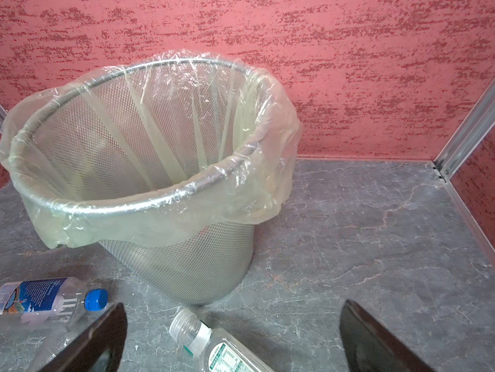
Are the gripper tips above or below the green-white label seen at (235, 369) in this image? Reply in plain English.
The gripper tips appear above the green-white label seen at (235, 369) in the image.
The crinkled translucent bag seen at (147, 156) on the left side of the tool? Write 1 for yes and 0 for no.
1
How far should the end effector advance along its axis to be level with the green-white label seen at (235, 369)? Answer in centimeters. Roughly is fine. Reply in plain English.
Moving straight along its axis, the tool tip reaches the level of the green-white label seen at (235, 369) after 9 centimeters.
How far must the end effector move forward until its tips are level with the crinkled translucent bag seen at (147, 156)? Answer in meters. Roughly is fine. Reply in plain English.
Projected onto the approach axis, the distance from the fingertips to the crinkled translucent bag seen at (147, 156) comes to 0.31 meters.
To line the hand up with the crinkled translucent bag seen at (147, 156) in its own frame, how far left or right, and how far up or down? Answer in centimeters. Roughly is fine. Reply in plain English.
The sideways and vertical offset from the gripper's axis to the crinkled translucent bag seen at (147, 156) is 14 centimeters left and 4 centimeters down.
